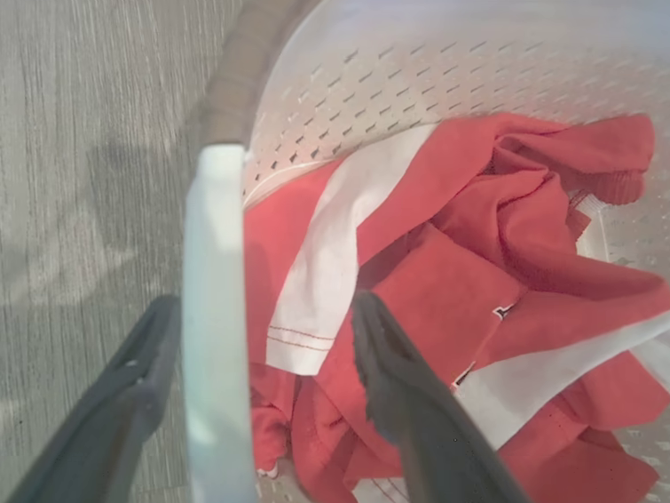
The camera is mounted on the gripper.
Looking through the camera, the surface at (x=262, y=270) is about 19 cm away.
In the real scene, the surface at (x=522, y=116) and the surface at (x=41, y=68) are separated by 25 cm, point to point.
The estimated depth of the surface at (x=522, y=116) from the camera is 23 cm.
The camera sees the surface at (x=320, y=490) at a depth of 19 cm.
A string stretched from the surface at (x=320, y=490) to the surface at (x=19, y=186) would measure 20 cm.
